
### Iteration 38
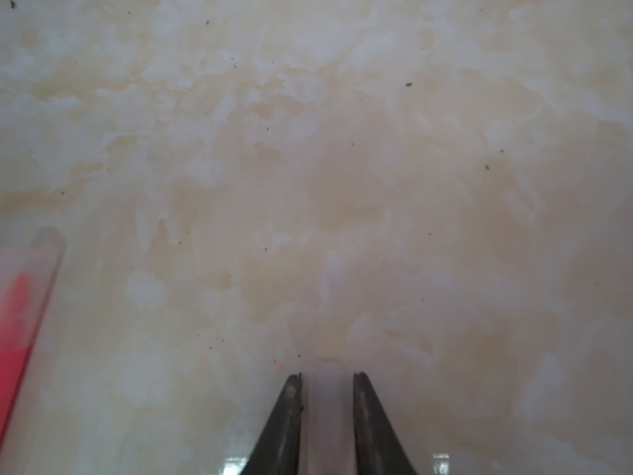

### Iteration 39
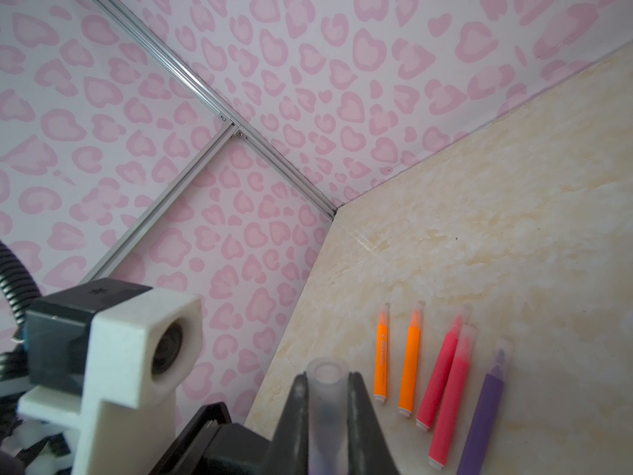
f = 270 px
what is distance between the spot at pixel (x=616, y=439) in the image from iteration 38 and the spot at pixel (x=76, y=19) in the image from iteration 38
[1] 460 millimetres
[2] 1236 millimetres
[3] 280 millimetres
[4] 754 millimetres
3
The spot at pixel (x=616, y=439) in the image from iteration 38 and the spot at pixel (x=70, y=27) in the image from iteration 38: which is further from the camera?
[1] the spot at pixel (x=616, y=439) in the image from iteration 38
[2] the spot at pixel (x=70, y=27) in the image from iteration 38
2
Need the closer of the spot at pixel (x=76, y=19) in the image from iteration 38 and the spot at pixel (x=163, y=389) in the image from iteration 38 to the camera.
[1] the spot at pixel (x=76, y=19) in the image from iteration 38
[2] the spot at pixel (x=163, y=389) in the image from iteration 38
2
